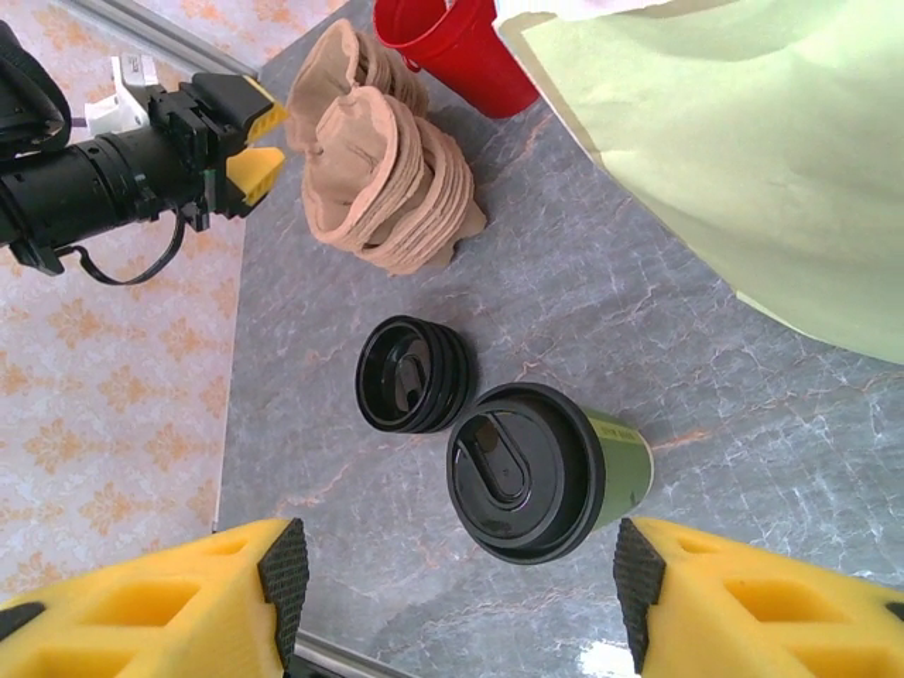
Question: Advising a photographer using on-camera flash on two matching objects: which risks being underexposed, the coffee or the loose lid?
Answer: the loose lid

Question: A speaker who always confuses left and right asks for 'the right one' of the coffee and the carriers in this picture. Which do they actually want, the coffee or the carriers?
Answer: the carriers

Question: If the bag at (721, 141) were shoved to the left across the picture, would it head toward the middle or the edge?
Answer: the middle

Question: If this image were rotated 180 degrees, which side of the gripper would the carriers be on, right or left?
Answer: right

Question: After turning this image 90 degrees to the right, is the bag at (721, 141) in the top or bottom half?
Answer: bottom

